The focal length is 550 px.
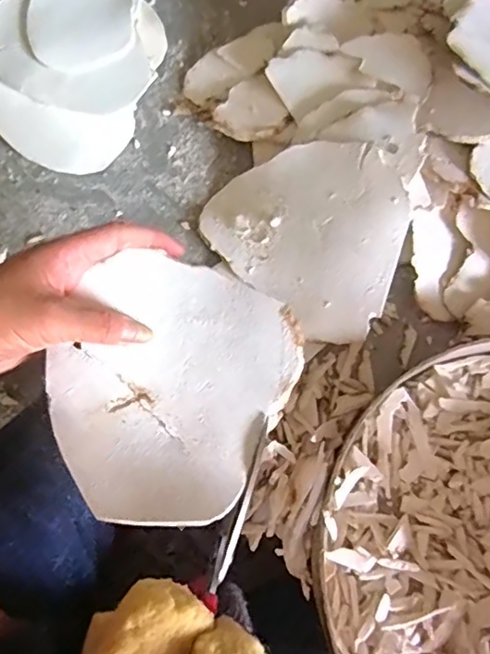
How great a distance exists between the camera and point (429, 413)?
39.6 cm

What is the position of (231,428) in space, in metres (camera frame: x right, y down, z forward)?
(-0.008, 0.058, 0.316)

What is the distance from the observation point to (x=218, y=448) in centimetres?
31.1

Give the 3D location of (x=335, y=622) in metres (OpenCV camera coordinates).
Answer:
(0.057, 0.185, 0.345)

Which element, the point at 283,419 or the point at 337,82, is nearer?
the point at 283,419

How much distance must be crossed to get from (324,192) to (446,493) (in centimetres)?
24.6

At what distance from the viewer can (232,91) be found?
51.7 cm

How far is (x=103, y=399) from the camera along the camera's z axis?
0.318m

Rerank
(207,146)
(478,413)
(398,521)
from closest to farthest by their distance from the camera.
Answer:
(398,521), (478,413), (207,146)

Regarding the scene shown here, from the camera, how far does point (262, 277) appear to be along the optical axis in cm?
44.7

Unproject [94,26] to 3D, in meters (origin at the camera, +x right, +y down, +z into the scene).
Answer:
(-0.135, -0.271, 0.499)

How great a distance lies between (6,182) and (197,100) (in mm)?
194

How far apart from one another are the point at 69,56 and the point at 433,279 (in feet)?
1.229

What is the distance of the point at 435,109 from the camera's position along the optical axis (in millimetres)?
462

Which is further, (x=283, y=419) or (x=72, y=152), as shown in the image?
(x=72, y=152)

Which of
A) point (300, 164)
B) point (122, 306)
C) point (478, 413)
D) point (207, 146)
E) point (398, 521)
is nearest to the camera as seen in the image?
point (122, 306)

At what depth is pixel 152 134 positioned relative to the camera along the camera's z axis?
0.517 m

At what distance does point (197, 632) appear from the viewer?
0.800 ft

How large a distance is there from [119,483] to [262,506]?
133 mm

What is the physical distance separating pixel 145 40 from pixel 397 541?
48.9 centimetres

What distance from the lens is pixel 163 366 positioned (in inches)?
12.83

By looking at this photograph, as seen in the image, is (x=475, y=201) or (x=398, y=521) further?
(x=475, y=201)

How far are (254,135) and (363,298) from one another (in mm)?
185
